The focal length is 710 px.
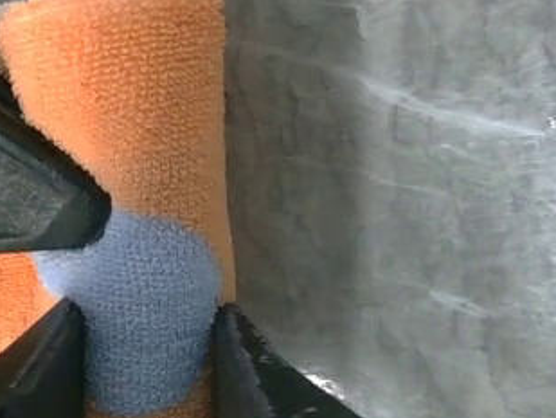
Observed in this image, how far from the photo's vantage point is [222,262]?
141 millimetres

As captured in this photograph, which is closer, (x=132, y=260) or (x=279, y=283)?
(x=132, y=260)

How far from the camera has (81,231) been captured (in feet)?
0.416

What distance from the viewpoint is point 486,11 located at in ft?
0.450

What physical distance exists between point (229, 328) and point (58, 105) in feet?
0.165

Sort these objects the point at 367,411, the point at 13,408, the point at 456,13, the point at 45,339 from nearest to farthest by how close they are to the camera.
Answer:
1. the point at 13,408
2. the point at 45,339
3. the point at 456,13
4. the point at 367,411

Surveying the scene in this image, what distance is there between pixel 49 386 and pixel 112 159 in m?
0.043

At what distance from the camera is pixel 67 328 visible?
120 millimetres

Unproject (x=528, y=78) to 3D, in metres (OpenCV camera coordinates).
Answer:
(0.046, -0.024, 0.138)

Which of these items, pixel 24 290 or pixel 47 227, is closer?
pixel 47 227

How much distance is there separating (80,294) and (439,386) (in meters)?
0.079

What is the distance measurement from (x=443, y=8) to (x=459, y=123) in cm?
2.2

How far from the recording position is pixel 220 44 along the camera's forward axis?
133 millimetres

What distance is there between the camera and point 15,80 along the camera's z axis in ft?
0.408

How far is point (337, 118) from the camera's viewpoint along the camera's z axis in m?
0.146

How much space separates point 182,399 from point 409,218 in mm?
58

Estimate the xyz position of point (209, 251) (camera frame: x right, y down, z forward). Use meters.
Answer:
(-0.014, 0.008, 0.136)

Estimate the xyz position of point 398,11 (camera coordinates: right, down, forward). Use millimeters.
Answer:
(22, -37, 140)

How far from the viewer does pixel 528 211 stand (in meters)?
0.144

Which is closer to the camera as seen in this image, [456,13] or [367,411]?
[456,13]

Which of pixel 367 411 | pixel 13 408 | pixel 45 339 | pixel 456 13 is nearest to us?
pixel 13 408

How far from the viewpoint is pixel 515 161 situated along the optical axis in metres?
0.142

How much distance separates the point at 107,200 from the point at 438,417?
8.5 cm
